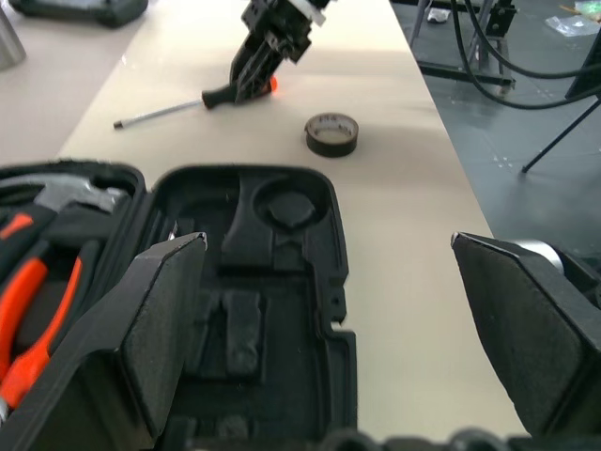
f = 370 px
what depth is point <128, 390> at Approximately 6.2 cm
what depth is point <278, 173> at Approximately 29.8 cm
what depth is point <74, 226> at Approximately 26.0 cm
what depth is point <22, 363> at Approximately 19.3 cm
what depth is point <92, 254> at Approximately 24.1 cm
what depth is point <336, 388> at Approximately 19.1 cm
